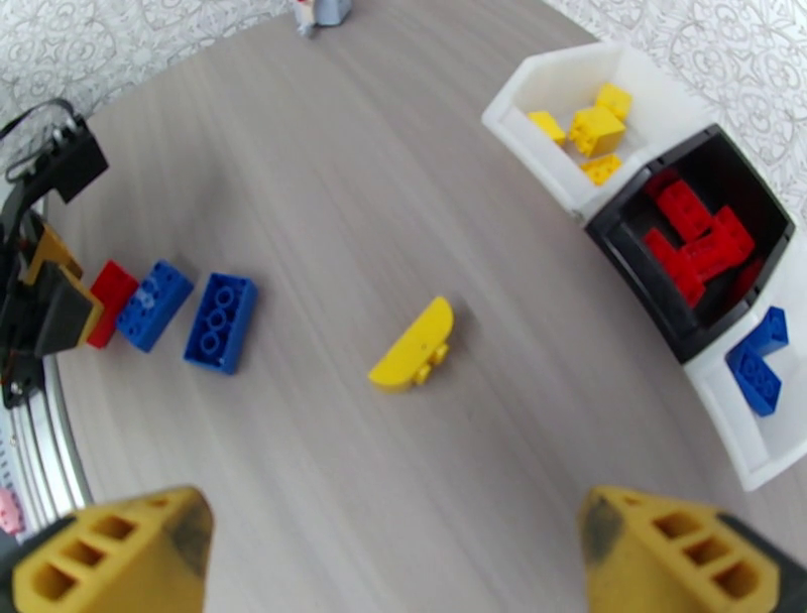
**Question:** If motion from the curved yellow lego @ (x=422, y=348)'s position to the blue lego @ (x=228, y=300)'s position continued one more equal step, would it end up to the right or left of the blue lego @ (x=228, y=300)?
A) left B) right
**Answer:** A) left

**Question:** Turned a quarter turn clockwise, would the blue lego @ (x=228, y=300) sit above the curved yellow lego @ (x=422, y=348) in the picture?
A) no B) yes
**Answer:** B) yes

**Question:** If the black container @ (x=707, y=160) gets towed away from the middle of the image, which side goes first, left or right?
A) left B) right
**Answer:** B) right

